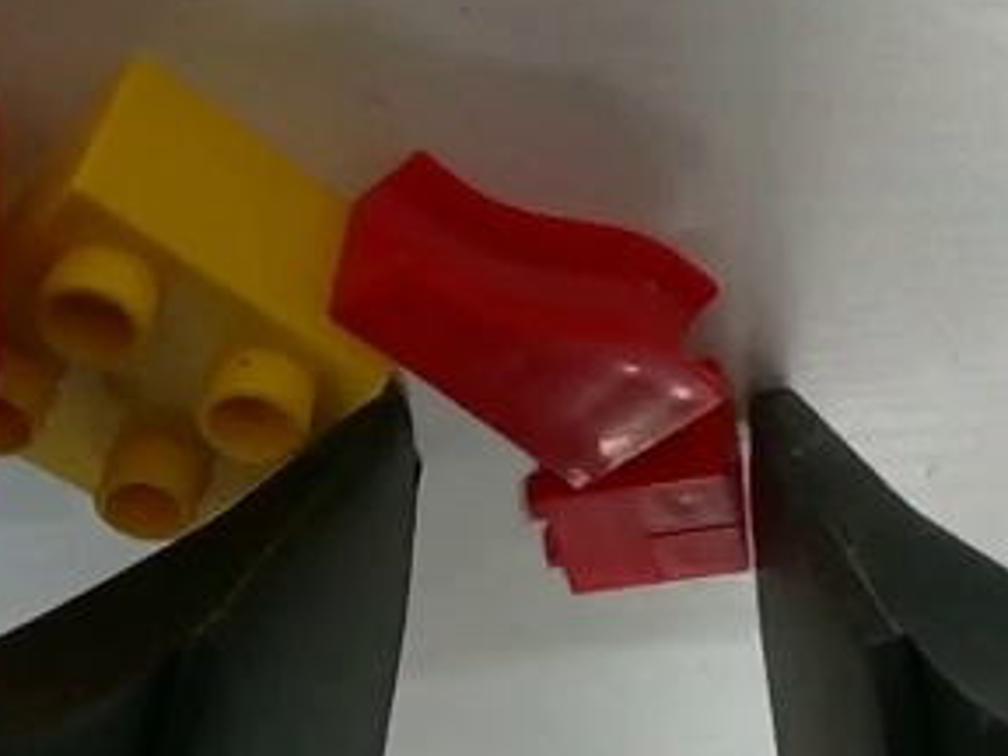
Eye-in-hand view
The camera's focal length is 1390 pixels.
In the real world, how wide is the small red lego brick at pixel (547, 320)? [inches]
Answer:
around 0.8 inches
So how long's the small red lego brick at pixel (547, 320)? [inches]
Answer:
around 1.4 inches
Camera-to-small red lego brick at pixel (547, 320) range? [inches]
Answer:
around 4.9 inches
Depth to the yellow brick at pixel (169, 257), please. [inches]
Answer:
around 4.4 inches
